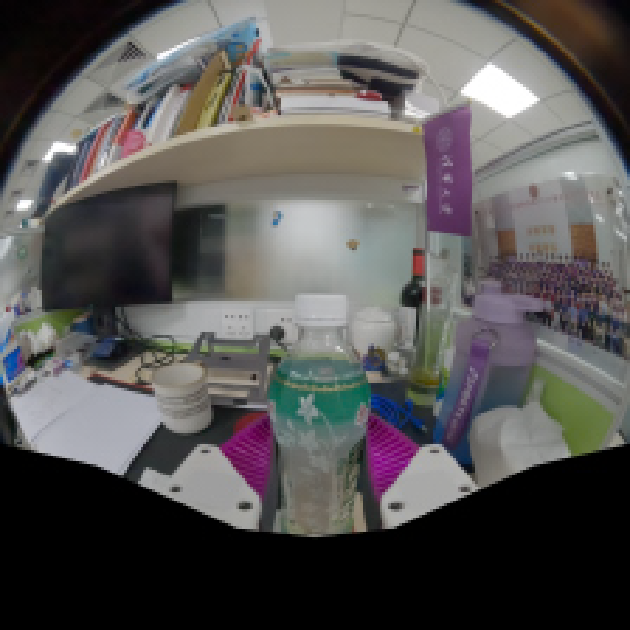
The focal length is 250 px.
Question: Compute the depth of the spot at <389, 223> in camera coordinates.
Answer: 31.4 in.

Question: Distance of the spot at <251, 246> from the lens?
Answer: 32.5 in.

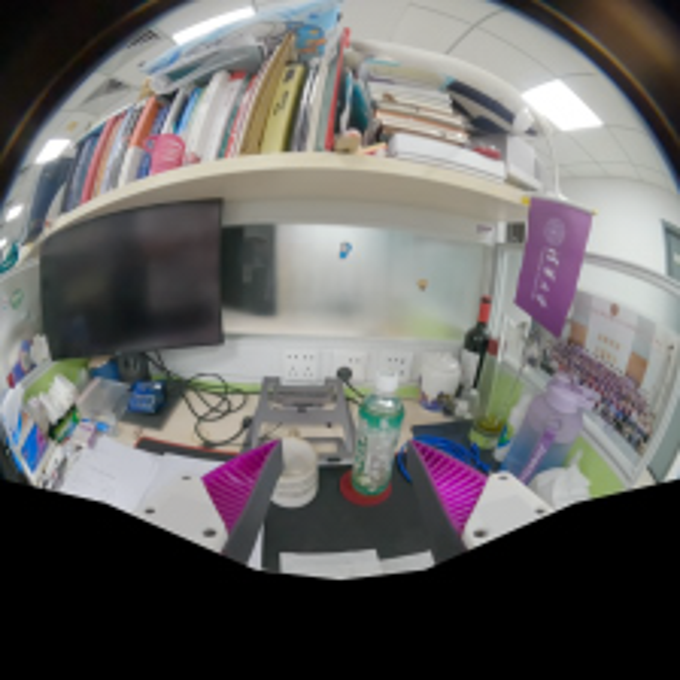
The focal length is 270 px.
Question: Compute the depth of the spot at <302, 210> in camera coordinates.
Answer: 24.9 in.

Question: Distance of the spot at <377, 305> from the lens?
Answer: 29.4 in.

